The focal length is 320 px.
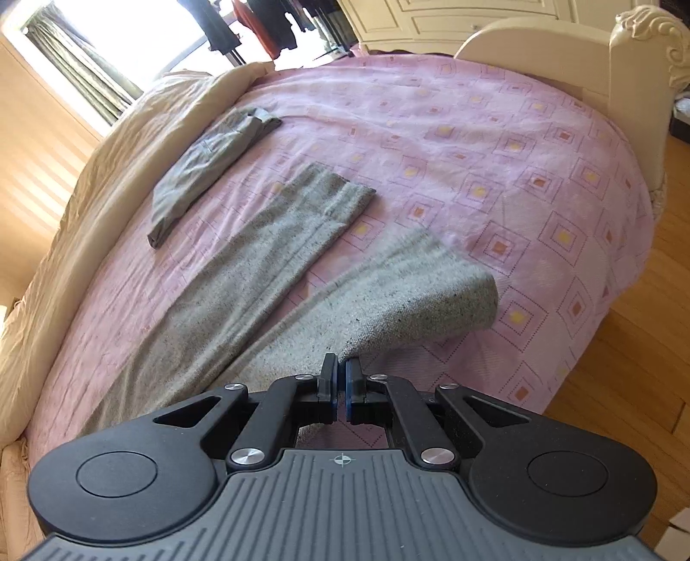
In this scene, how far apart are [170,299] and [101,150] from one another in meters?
1.090

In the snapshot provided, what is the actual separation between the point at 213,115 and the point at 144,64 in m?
2.091

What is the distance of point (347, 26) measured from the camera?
181.2 cm

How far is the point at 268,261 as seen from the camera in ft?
1.129

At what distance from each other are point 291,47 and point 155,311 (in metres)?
2.054

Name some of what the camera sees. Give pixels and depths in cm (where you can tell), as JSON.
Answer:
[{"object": "beige duvet", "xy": [86, 207], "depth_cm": 93.5}, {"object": "headboard", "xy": [561, 48]}]

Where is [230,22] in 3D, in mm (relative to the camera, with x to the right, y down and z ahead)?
(-835, -1991, 1681)

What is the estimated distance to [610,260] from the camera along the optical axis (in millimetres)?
209

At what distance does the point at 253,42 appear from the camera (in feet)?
6.090

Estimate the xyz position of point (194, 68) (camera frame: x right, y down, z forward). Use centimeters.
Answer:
(-122.8, -183.3, 201.2)

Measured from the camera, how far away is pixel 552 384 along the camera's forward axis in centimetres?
20.6

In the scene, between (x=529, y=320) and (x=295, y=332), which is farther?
(x=295, y=332)

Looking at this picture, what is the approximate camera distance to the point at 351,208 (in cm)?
32.1

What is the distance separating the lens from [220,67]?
2016mm

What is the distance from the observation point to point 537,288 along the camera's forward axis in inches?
8.21

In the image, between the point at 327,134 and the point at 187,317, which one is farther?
the point at 327,134

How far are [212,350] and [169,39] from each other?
286.6 centimetres
